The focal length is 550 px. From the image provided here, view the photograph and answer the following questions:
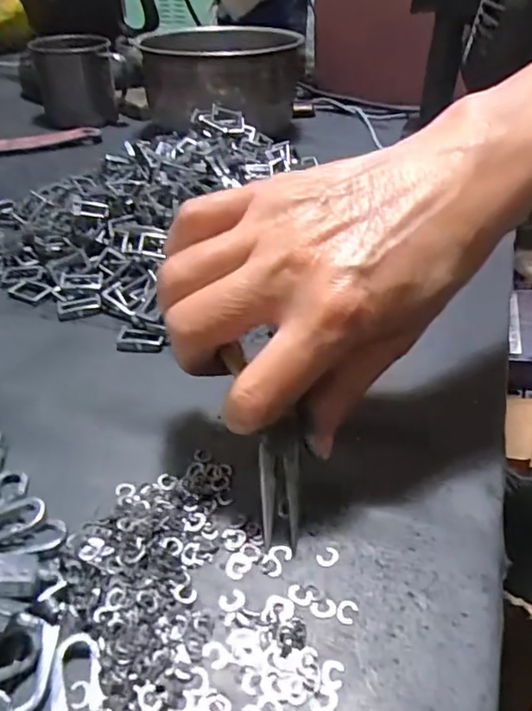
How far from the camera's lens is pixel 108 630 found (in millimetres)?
179

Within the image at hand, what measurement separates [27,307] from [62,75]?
0.380m

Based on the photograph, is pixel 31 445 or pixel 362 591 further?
pixel 31 445

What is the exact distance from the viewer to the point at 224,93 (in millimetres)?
539

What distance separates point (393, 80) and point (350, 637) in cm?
60.2

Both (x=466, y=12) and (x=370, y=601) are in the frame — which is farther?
(x=466, y=12)

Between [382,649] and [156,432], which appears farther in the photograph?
[156,432]

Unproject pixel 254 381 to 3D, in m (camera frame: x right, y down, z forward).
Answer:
(-0.004, 0.009, 0.192)

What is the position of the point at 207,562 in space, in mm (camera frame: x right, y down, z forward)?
(-22, 77, 206)

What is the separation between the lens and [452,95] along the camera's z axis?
57.1 centimetres

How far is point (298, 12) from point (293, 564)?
84.5cm

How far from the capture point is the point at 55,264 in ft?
1.210

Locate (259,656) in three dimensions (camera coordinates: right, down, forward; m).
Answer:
(-0.002, 0.097, 0.180)

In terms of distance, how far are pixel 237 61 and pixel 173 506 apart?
1.395 ft

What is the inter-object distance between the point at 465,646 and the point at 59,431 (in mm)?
185

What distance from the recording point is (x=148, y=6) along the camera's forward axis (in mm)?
636

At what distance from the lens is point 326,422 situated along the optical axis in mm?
213

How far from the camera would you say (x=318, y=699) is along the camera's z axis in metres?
0.170

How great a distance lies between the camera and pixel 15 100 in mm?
689

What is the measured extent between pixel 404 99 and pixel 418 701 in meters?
0.634

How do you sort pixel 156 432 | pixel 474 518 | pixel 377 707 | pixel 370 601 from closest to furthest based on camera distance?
pixel 377 707 → pixel 370 601 → pixel 474 518 → pixel 156 432

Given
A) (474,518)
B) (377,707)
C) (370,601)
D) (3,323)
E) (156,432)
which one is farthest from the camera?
(3,323)

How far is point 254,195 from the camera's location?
0.684 ft
